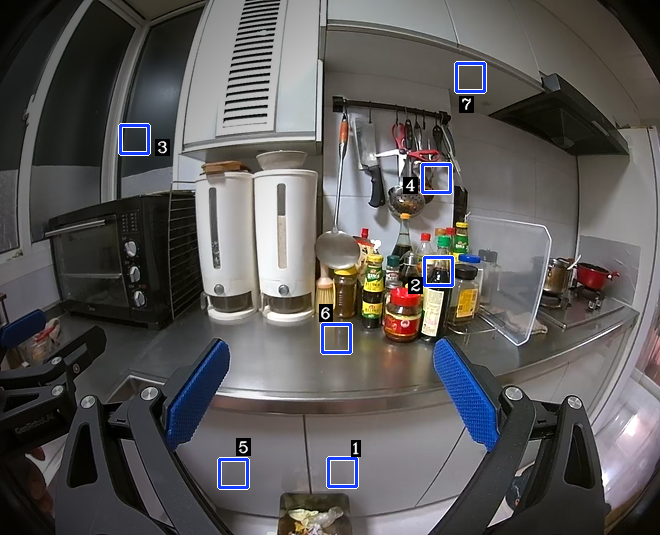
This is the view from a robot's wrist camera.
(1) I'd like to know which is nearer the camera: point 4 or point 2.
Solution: Point 2.
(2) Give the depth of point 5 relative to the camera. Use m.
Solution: 0.485 meters.
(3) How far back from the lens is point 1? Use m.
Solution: 0.485 meters.
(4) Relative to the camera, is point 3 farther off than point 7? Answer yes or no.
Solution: Yes.
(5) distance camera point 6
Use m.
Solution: 0.582 meters.
